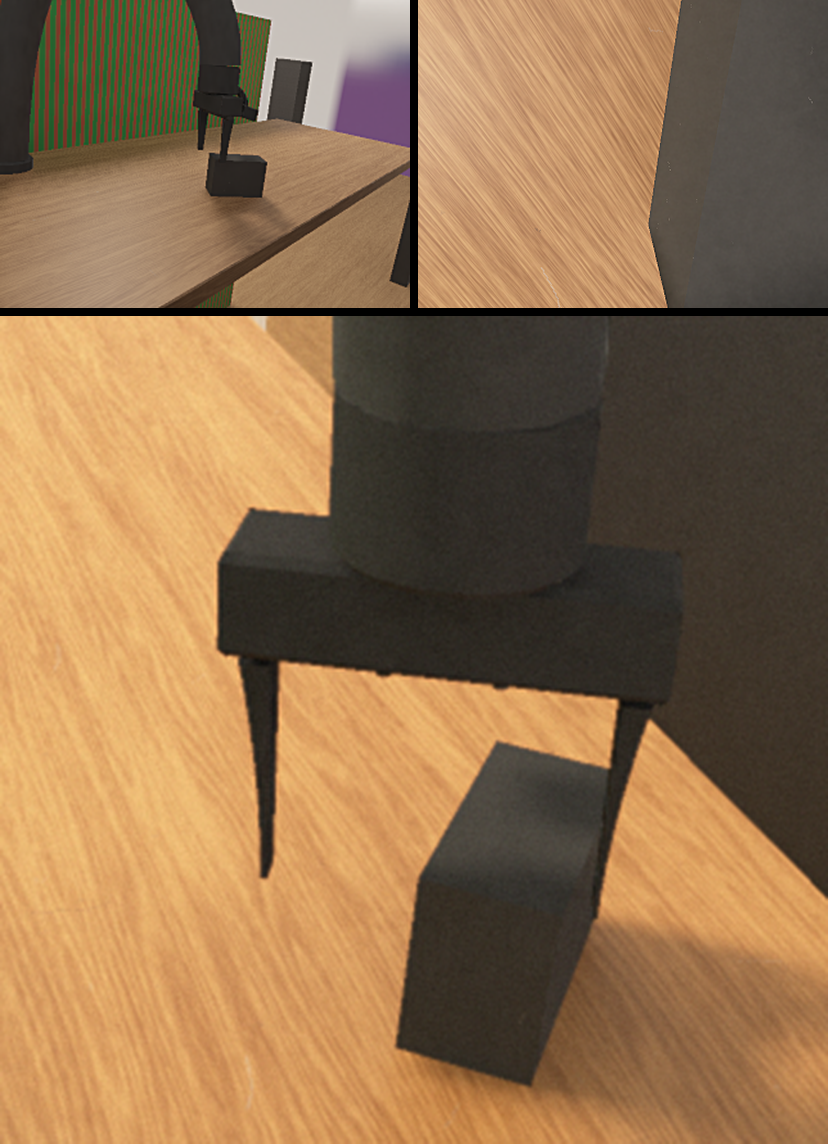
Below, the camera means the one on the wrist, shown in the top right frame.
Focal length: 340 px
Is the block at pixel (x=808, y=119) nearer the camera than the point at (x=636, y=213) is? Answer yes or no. yes
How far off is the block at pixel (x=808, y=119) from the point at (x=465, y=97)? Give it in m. 0.117 m
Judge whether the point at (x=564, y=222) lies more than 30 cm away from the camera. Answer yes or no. no
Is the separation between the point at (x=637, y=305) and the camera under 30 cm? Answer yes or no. yes
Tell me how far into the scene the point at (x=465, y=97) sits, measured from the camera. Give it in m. 0.132 m
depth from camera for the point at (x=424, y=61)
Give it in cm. 12.9 cm
